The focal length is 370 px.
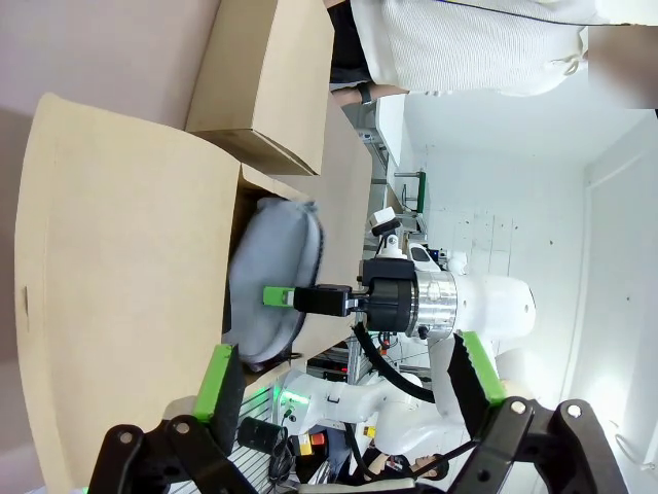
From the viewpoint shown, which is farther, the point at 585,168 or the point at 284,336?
the point at 585,168

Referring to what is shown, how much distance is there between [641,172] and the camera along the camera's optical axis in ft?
6.651

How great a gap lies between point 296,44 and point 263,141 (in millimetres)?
134

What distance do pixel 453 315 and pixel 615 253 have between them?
9.508 feet

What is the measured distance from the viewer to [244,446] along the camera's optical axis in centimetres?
82.3

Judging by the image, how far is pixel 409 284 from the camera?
0.430 meters

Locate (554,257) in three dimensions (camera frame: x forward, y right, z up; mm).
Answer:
(3009, 2074, -47)

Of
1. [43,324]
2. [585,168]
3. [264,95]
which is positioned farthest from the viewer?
[585,168]

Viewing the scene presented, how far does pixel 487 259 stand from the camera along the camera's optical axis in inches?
126.55

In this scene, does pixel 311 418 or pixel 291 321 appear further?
pixel 311 418

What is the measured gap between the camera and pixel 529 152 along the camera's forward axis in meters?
3.052

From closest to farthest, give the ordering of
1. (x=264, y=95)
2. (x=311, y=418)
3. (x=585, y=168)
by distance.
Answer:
(x=264, y=95) → (x=311, y=418) → (x=585, y=168)

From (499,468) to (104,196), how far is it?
0.231 meters

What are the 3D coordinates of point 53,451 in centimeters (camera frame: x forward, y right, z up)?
(15.2, -16.1, -11.6)

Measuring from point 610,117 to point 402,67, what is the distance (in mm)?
2513

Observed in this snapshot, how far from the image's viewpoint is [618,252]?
232.2 cm

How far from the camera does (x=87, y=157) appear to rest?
0.591 ft

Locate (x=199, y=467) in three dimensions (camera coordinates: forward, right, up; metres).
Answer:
(0.076, -0.031, -0.052)

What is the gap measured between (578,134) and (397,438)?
2.902 metres

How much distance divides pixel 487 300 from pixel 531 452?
0.370 meters

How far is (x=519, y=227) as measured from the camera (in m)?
3.148

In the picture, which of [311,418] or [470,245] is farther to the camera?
[470,245]

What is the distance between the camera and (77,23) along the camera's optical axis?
8.26 inches
